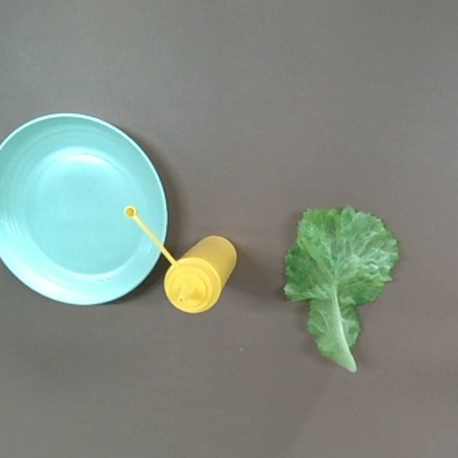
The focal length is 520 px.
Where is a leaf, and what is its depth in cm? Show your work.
Location: (339, 265)
Endpoints: (312, 334), (361, 211)
Span in pixels = √((361 - 312)² + (334 - 211)²) = 132 px
Real span ≈ 14.0 cm
Distance = focal length × real span / span in pixels = 520 × 14.0 / 132 = 55.2 cm
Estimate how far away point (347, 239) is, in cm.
54.6
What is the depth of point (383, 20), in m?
0.507
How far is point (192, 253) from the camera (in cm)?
48.1
